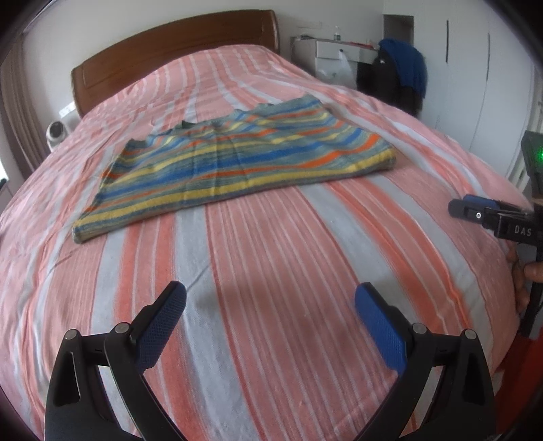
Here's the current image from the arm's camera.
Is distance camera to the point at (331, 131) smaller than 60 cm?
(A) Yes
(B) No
(A)
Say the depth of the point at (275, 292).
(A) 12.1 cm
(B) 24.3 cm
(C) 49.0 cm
(A)
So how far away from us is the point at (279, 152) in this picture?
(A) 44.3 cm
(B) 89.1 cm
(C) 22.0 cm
(C)
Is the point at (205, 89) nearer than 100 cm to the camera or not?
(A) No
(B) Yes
(B)
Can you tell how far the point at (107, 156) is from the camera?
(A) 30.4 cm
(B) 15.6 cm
(A)
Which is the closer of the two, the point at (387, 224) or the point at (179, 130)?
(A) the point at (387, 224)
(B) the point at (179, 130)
(A)
